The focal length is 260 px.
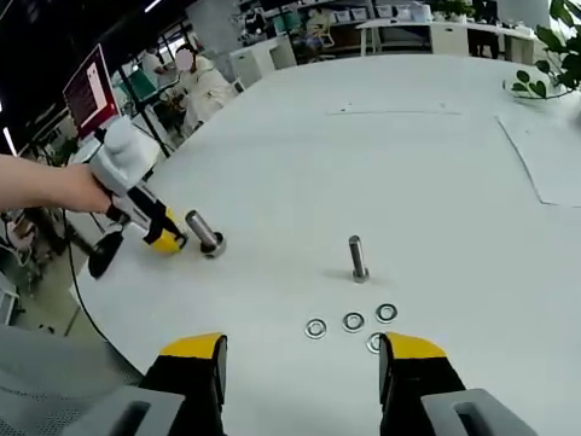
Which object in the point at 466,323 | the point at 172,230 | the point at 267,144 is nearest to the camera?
the point at 466,323

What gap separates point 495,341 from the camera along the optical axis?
0.148 m

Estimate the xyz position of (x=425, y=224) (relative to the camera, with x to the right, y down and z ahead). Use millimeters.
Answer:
(153, 6, 260)

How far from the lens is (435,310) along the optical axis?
192 mm

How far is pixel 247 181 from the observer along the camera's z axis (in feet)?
1.426

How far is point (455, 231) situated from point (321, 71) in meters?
0.834

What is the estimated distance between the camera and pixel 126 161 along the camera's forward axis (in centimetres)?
23.9

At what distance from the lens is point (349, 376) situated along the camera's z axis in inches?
7.08

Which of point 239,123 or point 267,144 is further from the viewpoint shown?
point 239,123

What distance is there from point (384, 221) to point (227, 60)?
12.366 ft

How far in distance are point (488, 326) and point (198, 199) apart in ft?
1.529

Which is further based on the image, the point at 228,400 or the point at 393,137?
the point at 393,137

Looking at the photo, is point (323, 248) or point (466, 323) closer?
point (466, 323)

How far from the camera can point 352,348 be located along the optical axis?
0.197 meters

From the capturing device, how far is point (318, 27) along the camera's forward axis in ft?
12.453

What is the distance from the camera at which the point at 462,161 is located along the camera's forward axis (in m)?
0.308

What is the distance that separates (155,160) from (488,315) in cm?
39.4

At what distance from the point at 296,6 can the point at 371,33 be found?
163.9cm

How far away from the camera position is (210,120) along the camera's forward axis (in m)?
0.806

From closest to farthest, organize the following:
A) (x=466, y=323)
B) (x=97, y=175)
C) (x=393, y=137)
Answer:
(x=466, y=323) → (x=97, y=175) → (x=393, y=137)

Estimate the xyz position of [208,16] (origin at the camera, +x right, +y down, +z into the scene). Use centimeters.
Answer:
(-176.7, -435.6, 400.0)

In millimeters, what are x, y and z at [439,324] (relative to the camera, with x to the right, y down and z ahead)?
(130, 92, 183)

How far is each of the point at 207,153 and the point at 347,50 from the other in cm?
498.1
